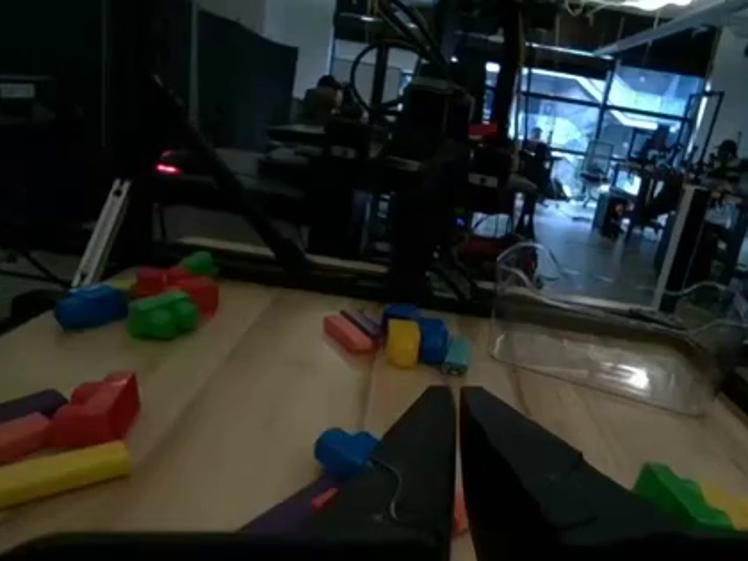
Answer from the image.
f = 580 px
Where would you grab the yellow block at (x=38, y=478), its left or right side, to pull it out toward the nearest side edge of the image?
left
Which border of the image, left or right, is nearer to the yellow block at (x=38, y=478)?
left
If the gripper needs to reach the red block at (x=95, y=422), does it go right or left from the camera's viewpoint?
left
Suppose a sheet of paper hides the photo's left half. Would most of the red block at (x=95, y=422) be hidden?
yes
